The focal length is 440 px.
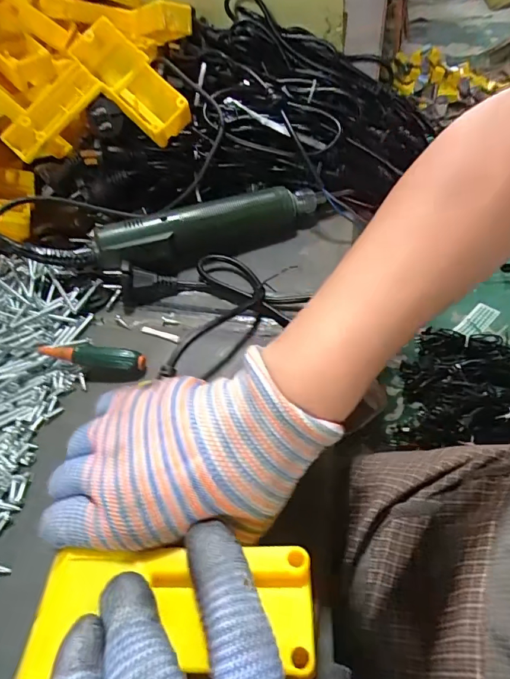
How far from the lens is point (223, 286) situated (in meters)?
0.37

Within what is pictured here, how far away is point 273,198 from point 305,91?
5.70 inches

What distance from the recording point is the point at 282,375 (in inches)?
7.46

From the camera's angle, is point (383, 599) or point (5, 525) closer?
point (5, 525)

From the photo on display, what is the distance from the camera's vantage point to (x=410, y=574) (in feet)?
1.10

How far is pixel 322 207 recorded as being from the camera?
446 mm

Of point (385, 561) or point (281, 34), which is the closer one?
point (385, 561)

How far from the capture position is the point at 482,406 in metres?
1.09

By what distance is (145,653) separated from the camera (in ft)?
0.44

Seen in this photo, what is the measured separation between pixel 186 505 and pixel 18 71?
1.498 ft

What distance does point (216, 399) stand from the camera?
200 mm

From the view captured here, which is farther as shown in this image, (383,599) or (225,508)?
(383,599)

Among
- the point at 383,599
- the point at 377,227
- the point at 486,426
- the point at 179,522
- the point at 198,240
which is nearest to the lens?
the point at 179,522

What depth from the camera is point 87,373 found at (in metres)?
0.32

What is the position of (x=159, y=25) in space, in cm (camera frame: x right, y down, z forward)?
(-10.2, -33.8, 47.4)

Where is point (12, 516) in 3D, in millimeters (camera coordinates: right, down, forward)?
(-137, 100, 249)

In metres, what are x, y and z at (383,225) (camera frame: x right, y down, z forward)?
(0.066, -0.058, 0.225)

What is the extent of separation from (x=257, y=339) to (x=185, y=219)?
133 millimetres

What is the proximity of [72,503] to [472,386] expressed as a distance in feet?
3.79

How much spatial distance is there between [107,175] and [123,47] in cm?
11.0

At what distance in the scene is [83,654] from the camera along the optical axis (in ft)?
0.48

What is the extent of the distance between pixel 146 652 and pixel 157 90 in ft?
1.37

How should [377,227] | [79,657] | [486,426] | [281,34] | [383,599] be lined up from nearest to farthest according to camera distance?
[79,657] < [377,227] < [383,599] < [281,34] < [486,426]
